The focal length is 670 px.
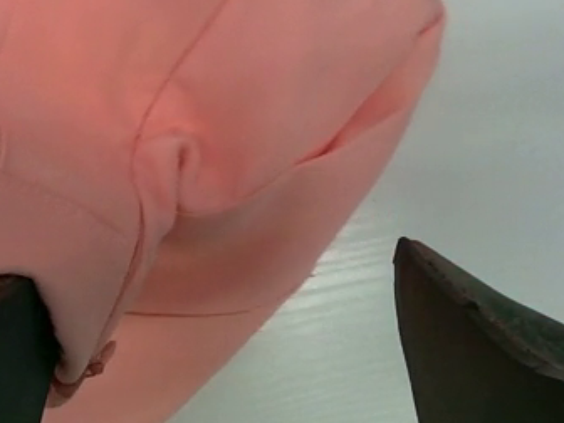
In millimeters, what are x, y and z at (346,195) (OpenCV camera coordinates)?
(21, -6, 222)

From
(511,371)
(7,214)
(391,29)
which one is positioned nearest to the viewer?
(511,371)

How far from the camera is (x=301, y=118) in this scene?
20.3 centimetres

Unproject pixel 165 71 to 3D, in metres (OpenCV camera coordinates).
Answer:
(-0.035, -0.042, 0.197)

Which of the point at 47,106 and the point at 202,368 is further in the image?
the point at 202,368

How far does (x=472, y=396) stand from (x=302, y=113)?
12.0 cm

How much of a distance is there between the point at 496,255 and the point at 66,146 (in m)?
0.165

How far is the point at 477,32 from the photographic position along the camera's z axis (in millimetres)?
244

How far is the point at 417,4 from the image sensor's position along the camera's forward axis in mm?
226

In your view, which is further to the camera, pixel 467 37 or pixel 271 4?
pixel 467 37

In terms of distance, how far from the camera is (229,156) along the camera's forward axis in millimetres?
199

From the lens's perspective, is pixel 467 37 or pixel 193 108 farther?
pixel 467 37

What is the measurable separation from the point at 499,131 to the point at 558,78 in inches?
1.25

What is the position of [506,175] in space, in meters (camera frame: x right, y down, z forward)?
(0.085, -0.014, 0.256)

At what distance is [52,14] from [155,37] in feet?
0.100

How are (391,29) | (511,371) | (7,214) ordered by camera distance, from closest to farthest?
(511,371), (7,214), (391,29)

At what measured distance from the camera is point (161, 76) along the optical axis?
19.7cm

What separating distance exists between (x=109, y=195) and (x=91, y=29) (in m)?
0.050

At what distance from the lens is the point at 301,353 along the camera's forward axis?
0.808 ft

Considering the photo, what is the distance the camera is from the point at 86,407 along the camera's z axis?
0.674 ft

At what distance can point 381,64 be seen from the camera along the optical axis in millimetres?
218

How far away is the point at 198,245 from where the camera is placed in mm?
206

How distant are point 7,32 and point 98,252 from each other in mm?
70
